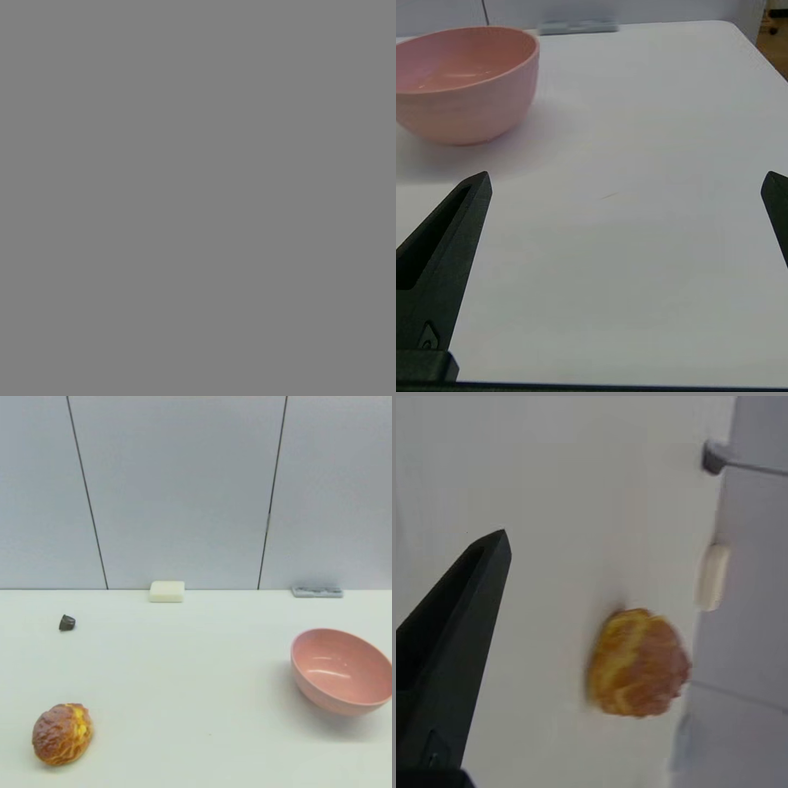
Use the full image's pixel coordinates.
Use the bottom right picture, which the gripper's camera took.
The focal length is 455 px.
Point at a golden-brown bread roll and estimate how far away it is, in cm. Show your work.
Position in the image: (638, 663)
Opposite edges: (621, 715), (657, 615)
Apparent size = sqrt((657 - 621)^2 + (715 - 615)^2) = 106 px
True size: about 6.9 cm
Depth = focal length * true size / apparent size = 455 * 6.9 / 106 = 29.6 cm
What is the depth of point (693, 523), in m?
0.460
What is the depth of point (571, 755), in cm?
29.0
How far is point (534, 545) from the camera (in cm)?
18.7
